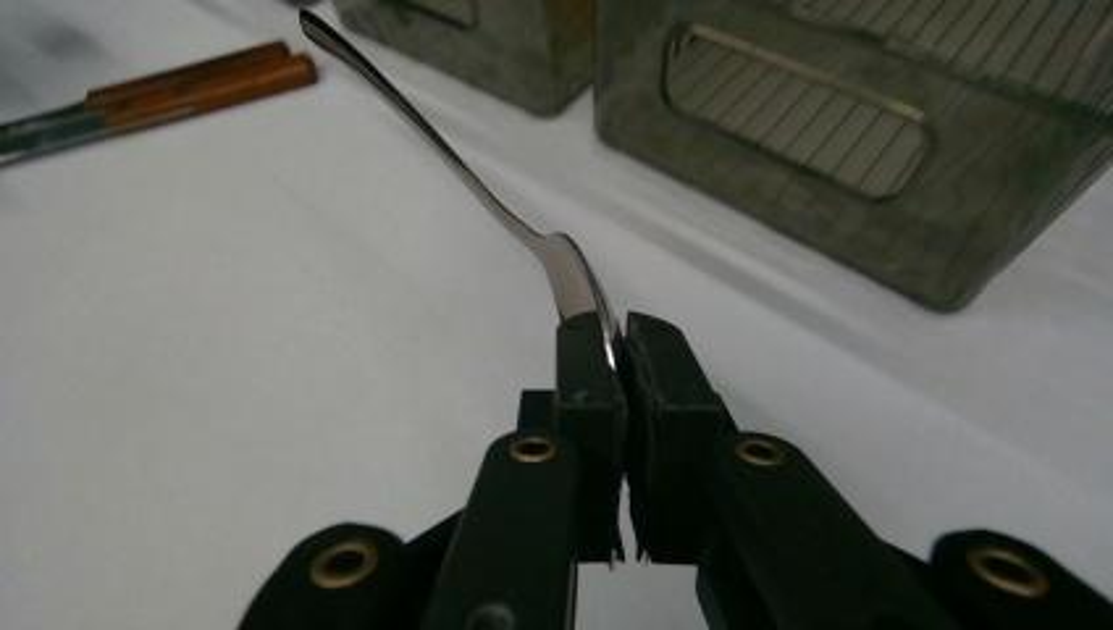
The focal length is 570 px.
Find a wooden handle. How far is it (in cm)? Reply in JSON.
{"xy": [203, 95], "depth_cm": 26.6}
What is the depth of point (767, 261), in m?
0.199
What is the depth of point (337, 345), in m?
0.195
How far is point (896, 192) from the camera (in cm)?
16.2
